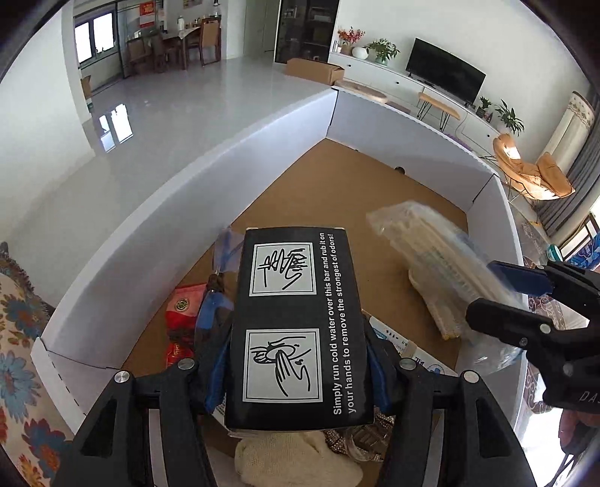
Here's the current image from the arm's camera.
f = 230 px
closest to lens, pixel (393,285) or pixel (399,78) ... pixel (393,285)
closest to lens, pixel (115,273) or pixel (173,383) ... pixel (173,383)
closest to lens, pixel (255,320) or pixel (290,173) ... pixel (255,320)
